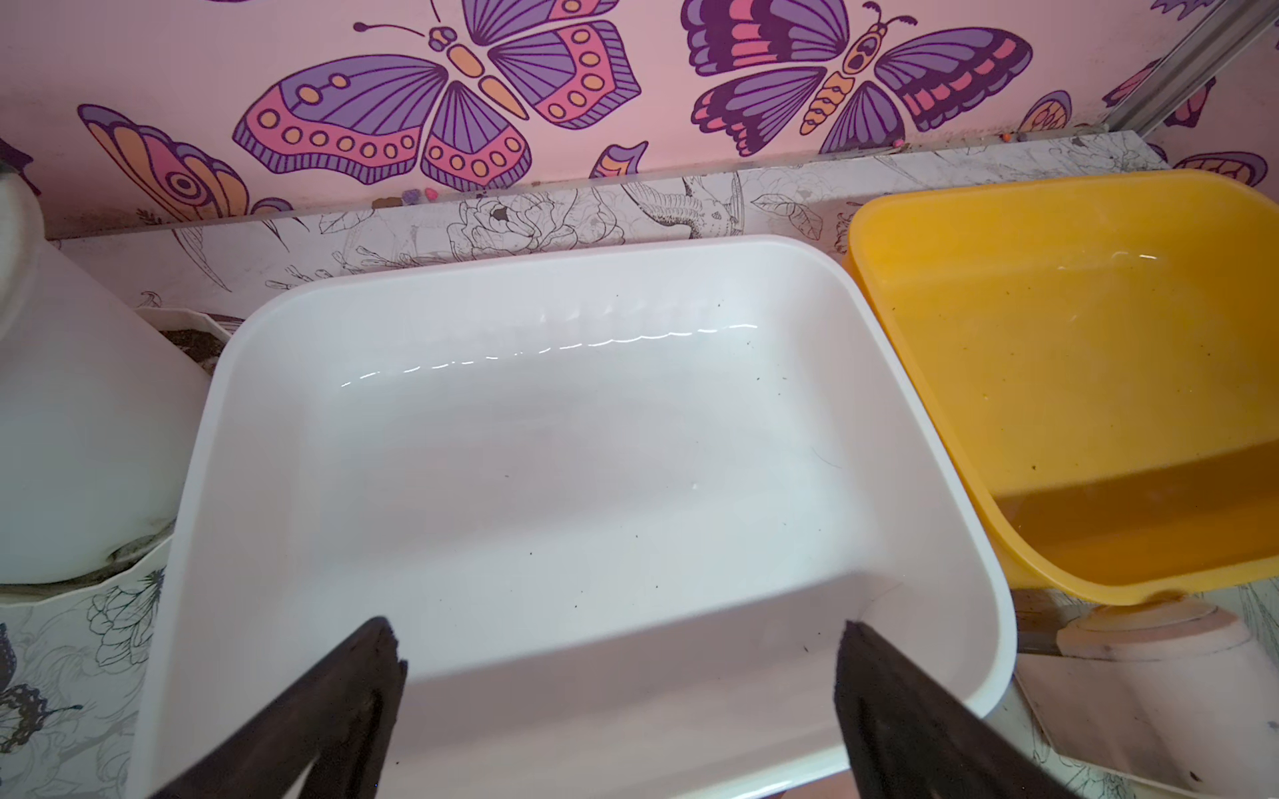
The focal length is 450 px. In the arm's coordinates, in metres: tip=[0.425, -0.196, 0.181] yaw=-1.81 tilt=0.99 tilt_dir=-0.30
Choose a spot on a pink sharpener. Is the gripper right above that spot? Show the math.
Pink sharpener: at (1142, 642)
Spot straight below the gripper: (592, 656)
Error right in the picture ≈ 0.228 m
Error up in the picture ≈ 0.002 m
Picture right, in the arm's axes = (cos(yaw), sin(yaw)) = (cos(-1.81), sin(-1.81)) = (-0.237, -0.972)
Picture up, in the arm's axes = (-sin(yaw), cos(yaw)) = (0.972, -0.237)
Move = error right × picture right + error up × picture up = 0.228 × (-0.237, -0.972) + 0.002 × (0.972, -0.237) = (-0.052, -0.222) m
Goal = tip + move = (0.425, -0.196) + (-0.052, -0.222) = (0.373, -0.418) m
Length of the move = √((-0.052)² + (-0.222)²) = 0.228 m
Lined up (within 0.02 m)? 0.228 ≥ 0.02, so no
